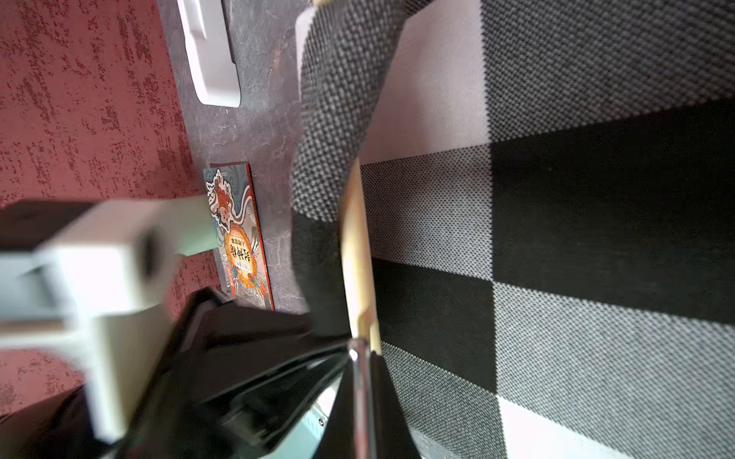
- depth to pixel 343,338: 13.5 centimeters
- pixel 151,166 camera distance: 55.6 centimeters
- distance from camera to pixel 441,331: 18.7 centimeters
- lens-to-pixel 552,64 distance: 11.3 centimeters
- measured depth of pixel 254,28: 28.1 centimeters
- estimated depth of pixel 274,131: 29.7 centimeters
